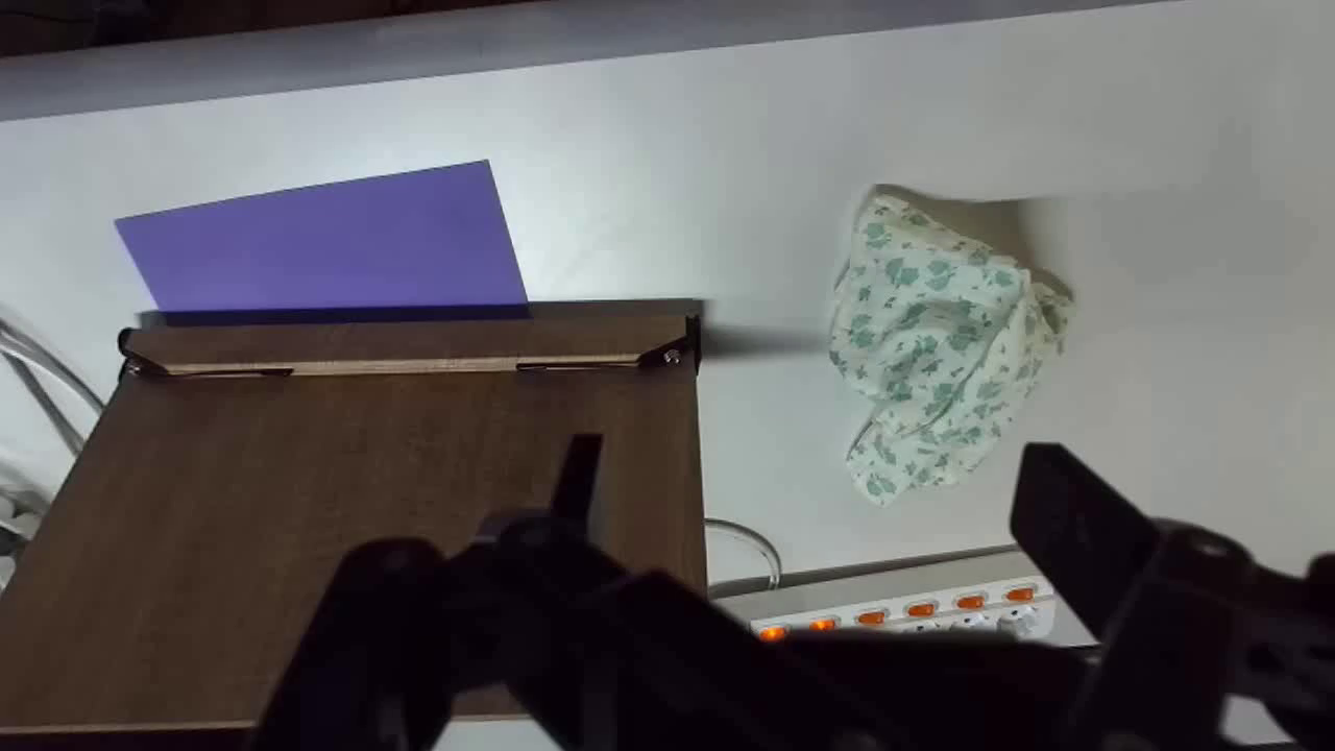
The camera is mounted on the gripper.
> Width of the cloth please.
Best guess: 0.144 m.
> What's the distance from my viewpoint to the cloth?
0.516 m.
